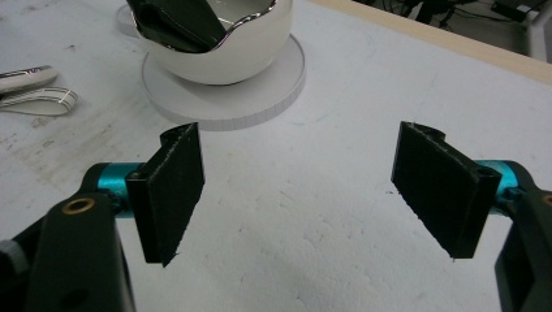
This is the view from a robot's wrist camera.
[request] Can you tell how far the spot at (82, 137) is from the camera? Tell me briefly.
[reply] It's about 24.8 centimetres away.
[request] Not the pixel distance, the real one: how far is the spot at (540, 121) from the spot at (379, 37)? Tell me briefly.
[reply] Just about 18.1 centimetres.
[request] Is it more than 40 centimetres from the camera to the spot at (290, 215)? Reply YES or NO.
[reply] NO.
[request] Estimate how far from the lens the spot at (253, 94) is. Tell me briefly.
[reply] 26.1 centimetres, roughly.
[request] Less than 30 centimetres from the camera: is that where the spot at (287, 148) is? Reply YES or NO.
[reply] YES.
